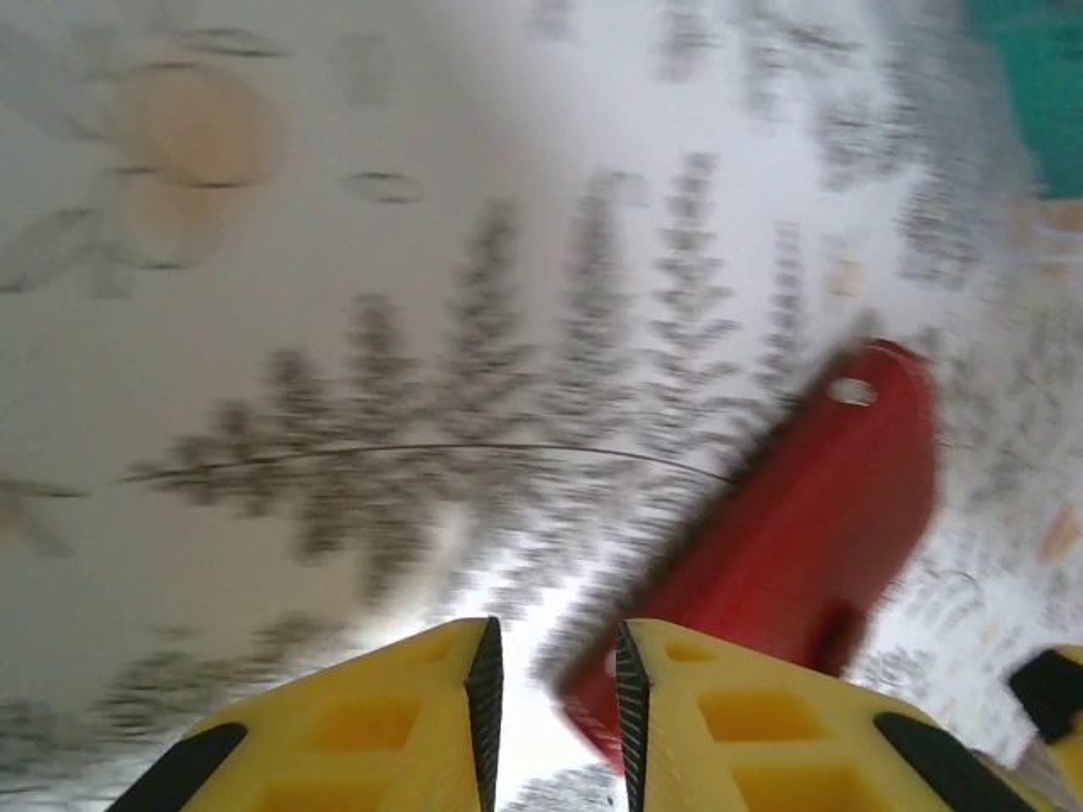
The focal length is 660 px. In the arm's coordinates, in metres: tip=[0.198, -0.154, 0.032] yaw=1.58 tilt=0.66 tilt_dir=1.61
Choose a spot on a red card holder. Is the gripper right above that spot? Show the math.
Red card holder: pixel (784, 574)
Where the gripper would land: (483, 576)
Error right in the picture ~ 0.065 m
Error up in the picture ~ -0.023 m
Picture right, in the arm's axes = (cos(yaw), sin(yaw)) = (cos(1.58), sin(1.58)) = (-0.009, 1.000)
Picture up, in the arm's axes = (-sin(yaw), cos(yaw)) = (-1.000, -0.009)
Move = error right * picture right + error up * picture up = 0.065 * (-0.009, 1.000) + (-0.023) * (-1.000, -0.009) = (0.022, 0.065) m
Goal = tip + move = (0.198, -0.154) + (0.022, 0.065) = (0.220, -0.089) m
Distance to move = sqrt(0.022**2 + 0.065**2) = 0.069 m
Lined up (within 0.02 m)? 0.069 >= 0.02, so no
